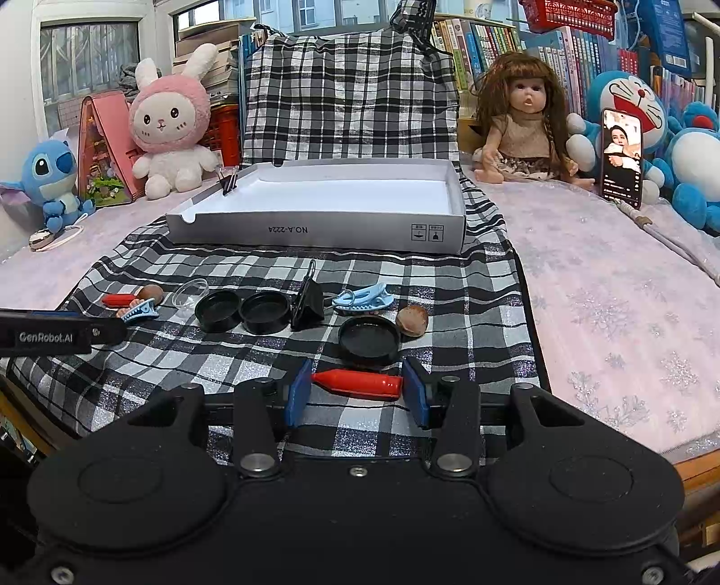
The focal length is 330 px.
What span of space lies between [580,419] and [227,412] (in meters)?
0.093

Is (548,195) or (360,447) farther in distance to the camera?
(548,195)

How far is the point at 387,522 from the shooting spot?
0.042 metres

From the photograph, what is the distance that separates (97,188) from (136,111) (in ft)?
0.667

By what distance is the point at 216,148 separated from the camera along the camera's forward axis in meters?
0.608

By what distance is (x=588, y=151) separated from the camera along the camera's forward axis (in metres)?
0.409

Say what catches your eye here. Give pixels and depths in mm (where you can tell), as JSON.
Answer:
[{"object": "propped phone", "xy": [621, 153], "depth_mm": 379}, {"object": "clear cup", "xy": [191, 290]}, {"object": "blue hair clip", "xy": [362, 299], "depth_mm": 206}, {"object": "black binder clip", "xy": [307, 304], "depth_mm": 200}, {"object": "long-haired doll", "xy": [524, 122], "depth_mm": 447}, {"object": "shallow white box", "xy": [315, 234], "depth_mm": 284}]

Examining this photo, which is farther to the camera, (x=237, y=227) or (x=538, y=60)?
(x=538, y=60)

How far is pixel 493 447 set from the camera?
0.117 m

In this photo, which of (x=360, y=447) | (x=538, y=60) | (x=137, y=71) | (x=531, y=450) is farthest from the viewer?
(x=137, y=71)

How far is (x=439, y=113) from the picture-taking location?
50.6 cm

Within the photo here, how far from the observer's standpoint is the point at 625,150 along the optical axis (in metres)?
0.375

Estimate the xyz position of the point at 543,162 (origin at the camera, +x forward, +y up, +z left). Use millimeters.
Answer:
(465, 199, -305)

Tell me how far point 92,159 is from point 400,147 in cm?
63.4

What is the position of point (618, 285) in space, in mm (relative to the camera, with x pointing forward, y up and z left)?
(221, -2, -220)

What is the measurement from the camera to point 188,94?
459 mm

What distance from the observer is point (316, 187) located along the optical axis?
0.449 meters

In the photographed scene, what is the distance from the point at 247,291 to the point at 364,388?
12.8 centimetres
